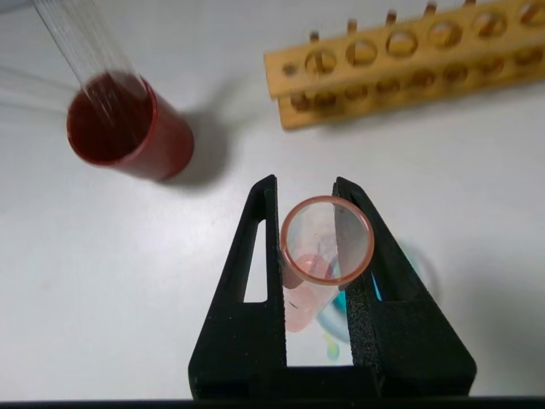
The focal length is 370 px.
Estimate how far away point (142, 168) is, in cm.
31.8
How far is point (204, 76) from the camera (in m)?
0.390
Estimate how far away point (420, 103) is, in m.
0.343
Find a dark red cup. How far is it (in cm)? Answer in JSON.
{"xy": [141, 146], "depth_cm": 28.8}
